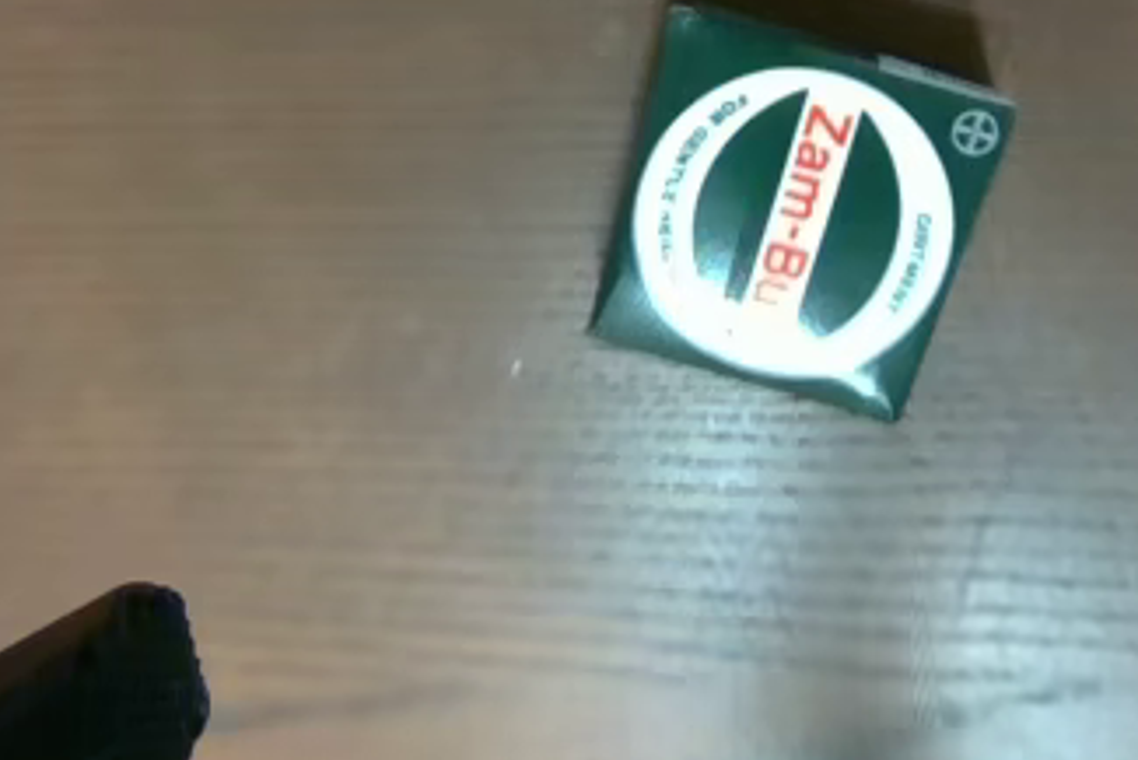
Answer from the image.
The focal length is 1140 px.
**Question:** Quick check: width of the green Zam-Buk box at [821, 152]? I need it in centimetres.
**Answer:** 5.9 cm.

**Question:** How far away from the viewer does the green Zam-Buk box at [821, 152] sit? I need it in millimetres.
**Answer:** 195 mm.

